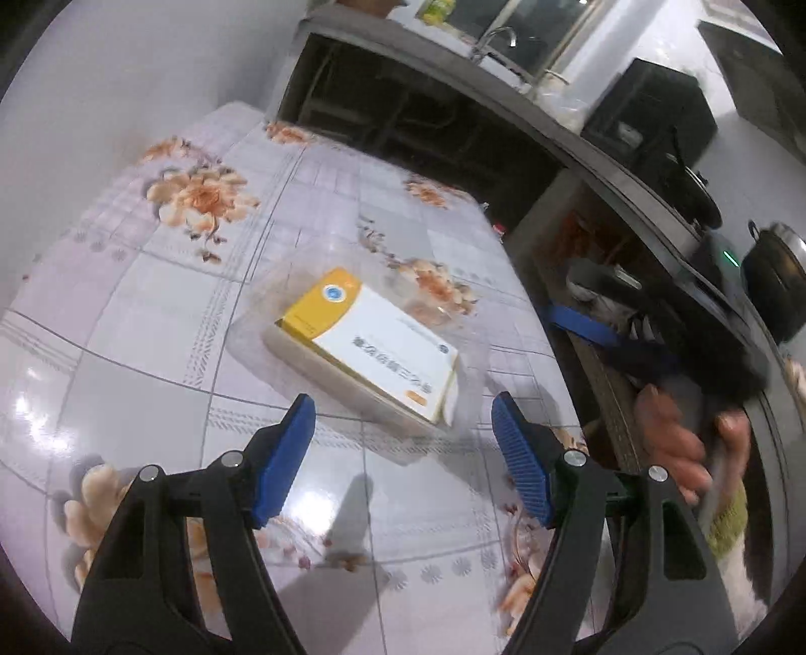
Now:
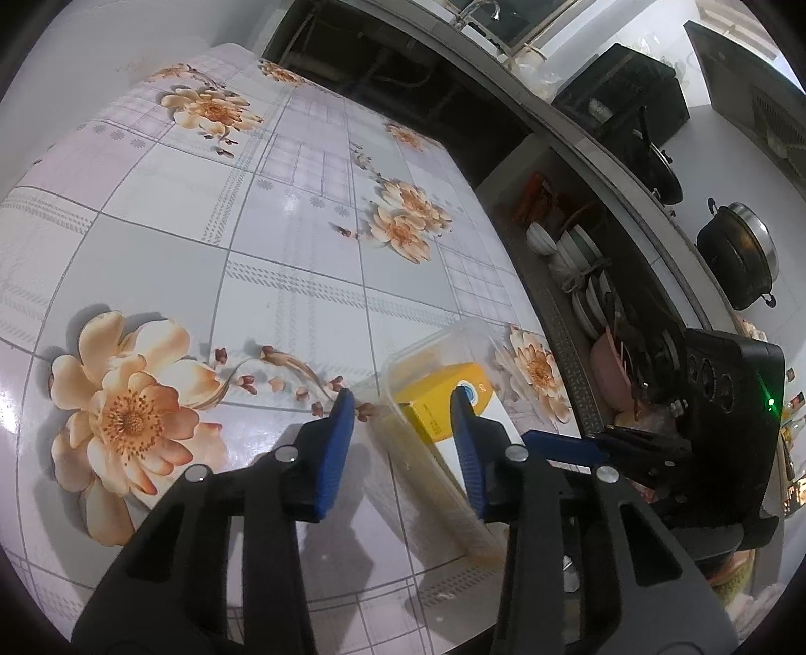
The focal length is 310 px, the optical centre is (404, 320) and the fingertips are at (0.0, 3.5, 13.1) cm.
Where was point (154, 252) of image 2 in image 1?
[139, 398]
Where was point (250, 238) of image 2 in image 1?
[234, 375]
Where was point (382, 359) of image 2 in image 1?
[378, 509]
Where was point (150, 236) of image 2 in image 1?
[132, 380]
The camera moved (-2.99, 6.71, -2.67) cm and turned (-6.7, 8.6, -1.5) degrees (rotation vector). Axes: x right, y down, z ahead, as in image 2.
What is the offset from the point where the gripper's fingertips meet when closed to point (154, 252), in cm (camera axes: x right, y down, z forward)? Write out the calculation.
Match in image 1: (139, 398)
Lens distortion: too large to triangulate
Estimated depth ≈ 13.2 cm
Right of the camera ≈ -14.4 cm
Down from the camera ≈ -4.0 cm
Offset = (right, down, depth) - fingertips = (-14.4, -4.0, 13.2) - (0.0, 3.5, 13.1) = (-14.4, -7.5, 0.1) cm
Between the fingers? no
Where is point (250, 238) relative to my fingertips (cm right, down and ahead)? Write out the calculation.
Match in image 1: (234, 375)
Lens distortion: too large to triangulate
Estimated depth ≈ 18.3 cm
Right of the camera ≈ -10.3 cm
Down from the camera ≈ -5.5 cm
Offset = (right, down, depth) - fingertips = (-10.3, -5.5, 18.3) - (0.0, 3.5, 13.1) = (-10.3, -9.0, 5.2) cm
Between the fingers? no
